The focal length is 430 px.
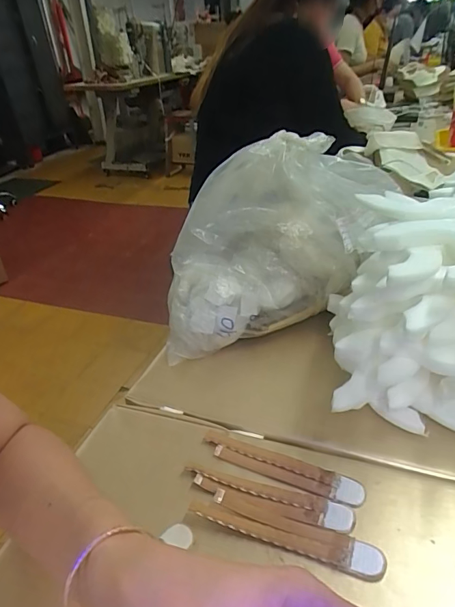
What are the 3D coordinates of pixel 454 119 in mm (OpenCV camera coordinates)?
(562, -454, 1070)

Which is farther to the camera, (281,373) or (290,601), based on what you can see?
(281,373)

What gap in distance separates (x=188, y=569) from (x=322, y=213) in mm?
418

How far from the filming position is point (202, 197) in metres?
0.530

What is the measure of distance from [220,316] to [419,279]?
242 mm

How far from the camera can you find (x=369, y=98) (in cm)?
151.4

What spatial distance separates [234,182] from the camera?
21.28 inches

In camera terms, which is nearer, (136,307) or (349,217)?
(349,217)

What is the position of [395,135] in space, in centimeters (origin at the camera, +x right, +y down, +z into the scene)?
(29.2, -29.2, 74.9)

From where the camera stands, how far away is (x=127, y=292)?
2240 mm

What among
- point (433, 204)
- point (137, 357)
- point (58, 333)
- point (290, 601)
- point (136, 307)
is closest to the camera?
point (290, 601)

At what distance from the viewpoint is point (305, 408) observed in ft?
1.544

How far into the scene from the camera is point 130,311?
7.261 ft

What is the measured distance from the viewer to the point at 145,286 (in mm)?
2229

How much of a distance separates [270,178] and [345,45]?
176.7 centimetres

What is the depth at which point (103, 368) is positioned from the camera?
1724mm

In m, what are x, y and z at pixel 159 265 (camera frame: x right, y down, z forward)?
(-0.350, -0.195, 2.228)

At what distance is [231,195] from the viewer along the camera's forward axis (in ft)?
1.853

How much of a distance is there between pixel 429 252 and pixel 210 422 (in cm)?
27.5

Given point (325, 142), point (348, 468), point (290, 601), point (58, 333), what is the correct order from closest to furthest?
point (290, 601)
point (348, 468)
point (325, 142)
point (58, 333)

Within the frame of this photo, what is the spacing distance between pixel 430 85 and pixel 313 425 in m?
1.602

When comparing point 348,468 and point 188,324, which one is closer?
point 348,468

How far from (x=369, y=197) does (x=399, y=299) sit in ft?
0.443
